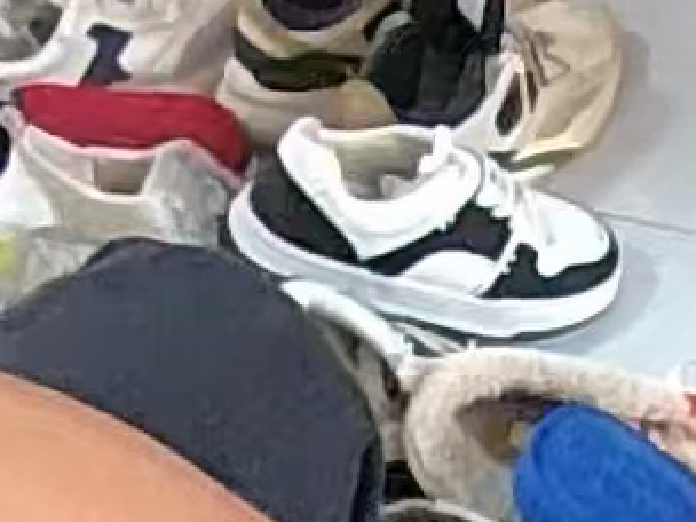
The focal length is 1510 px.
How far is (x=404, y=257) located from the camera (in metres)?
0.859

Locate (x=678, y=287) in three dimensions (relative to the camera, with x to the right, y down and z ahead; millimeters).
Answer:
(212, 18, 960)

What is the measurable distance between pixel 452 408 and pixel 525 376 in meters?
0.036

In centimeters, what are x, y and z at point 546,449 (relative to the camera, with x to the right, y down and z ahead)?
(8.2, 7.8, 62.7)

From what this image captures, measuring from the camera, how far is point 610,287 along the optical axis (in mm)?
934

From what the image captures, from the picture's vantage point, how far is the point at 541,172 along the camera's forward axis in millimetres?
1020

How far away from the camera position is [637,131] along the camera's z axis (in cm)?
106.5

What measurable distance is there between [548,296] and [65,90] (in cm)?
35.8

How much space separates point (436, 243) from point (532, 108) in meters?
0.175

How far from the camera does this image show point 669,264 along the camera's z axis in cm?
97.9

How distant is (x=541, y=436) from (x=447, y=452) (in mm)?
61

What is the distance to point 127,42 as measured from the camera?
3.648ft

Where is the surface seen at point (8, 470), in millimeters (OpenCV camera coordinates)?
(-68, 42, 325)

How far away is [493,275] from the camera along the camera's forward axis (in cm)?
89.5

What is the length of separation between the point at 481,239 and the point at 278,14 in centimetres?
28.0

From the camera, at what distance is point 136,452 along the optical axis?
0.339 m

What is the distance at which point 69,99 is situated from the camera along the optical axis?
103.2 cm
